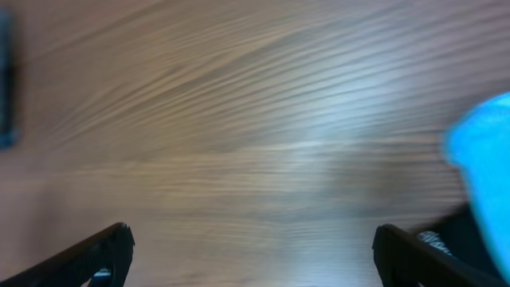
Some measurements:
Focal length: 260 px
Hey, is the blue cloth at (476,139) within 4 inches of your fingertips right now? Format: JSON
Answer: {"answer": false}
